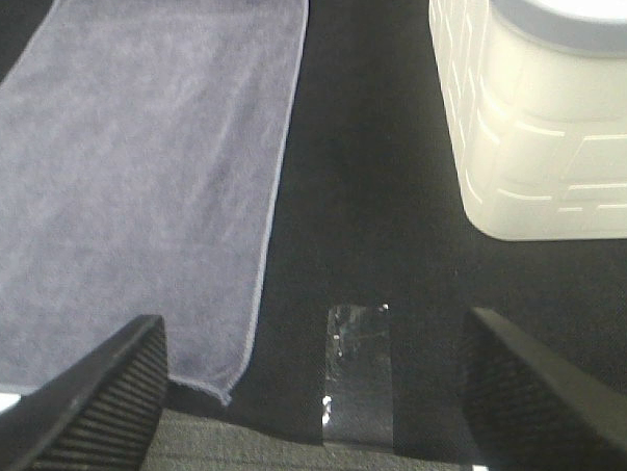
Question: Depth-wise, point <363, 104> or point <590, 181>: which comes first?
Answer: Point <590, 181>

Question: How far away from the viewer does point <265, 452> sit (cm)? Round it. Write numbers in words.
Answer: Thirty-four centimetres

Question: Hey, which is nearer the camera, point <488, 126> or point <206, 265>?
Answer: Point <488, 126>

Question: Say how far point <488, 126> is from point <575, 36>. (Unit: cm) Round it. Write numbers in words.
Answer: Nine centimetres

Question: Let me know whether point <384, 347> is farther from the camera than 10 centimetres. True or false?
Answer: True

